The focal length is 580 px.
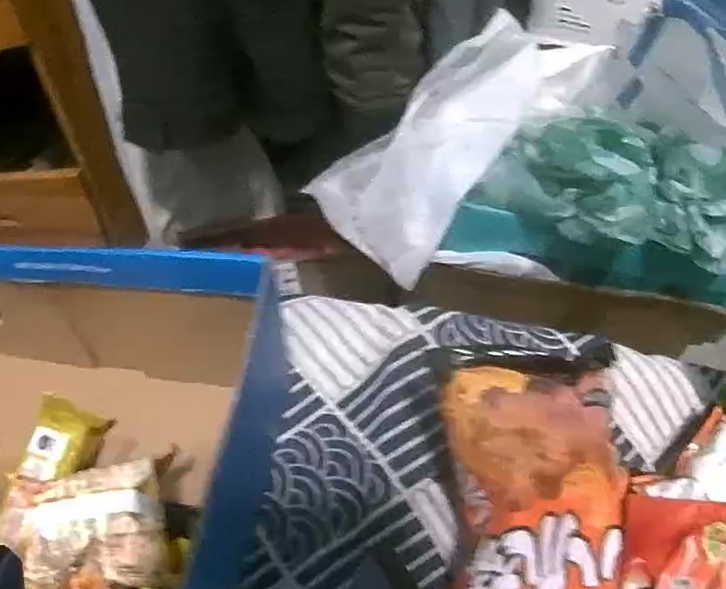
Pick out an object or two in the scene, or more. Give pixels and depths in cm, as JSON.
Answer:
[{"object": "orange crisp bag", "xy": [529, 516], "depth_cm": 21.2}, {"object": "cardboard box", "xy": [211, 516], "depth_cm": 18.1}]

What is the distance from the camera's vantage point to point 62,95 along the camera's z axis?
2.046ft

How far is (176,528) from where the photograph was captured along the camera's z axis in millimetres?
249

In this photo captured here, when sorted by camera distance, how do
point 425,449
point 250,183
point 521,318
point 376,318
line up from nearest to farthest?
point 425,449
point 376,318
point 521,318
point 250,183

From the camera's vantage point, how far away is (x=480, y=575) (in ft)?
0.695

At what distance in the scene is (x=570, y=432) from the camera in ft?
0.753

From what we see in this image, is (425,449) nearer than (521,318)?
Yes

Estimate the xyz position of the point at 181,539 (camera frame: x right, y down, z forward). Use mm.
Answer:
(-81, 113, 239)

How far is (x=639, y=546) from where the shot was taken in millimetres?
246

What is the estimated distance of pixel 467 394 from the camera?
23.5cm

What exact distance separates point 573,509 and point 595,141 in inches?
11.70

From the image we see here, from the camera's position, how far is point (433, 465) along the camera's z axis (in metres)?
0.293

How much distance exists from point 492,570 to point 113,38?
513 mm

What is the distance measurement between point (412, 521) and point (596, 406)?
10.7cm

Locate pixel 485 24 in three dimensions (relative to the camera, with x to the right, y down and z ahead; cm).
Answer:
(11.5, -22.5, 43.9)

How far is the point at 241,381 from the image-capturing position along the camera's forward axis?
0.686 ft

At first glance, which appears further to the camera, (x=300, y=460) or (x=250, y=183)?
(x=250, y=183)

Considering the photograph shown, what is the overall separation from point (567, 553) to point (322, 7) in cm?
42.6
